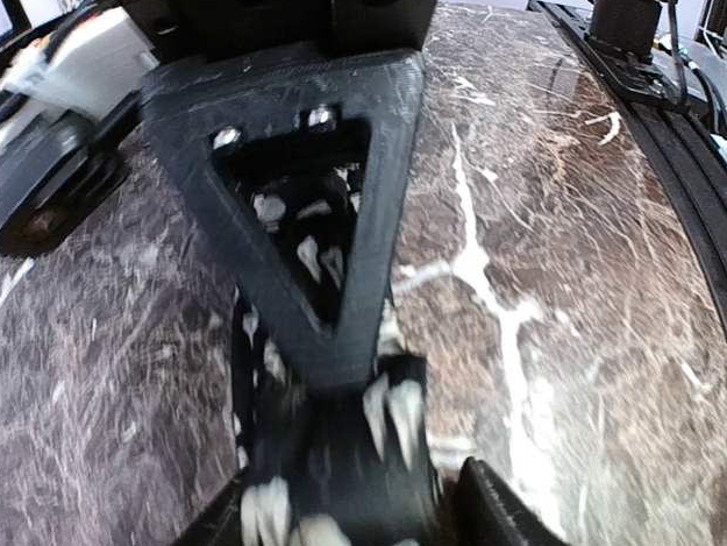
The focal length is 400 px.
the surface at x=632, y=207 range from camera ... 16.1 cm.
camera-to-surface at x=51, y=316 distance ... 13.8 cm.
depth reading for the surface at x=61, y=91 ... 8.0 cm.
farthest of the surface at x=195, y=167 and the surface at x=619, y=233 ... The surface at x=619, y=233.
